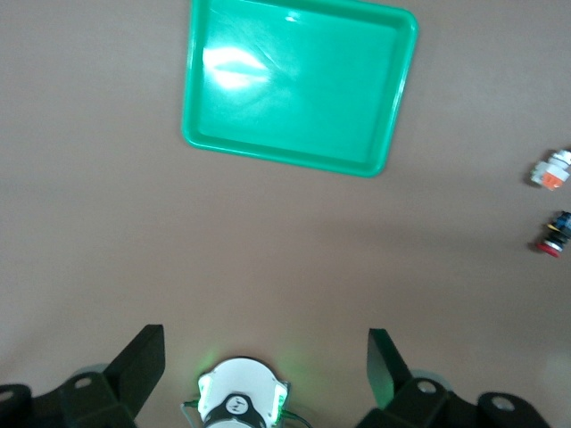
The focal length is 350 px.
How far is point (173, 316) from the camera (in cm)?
70.1
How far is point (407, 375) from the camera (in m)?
0.117
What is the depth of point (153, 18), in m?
0.535
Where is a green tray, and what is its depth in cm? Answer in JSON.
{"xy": [296, 80], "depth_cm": 55.8}
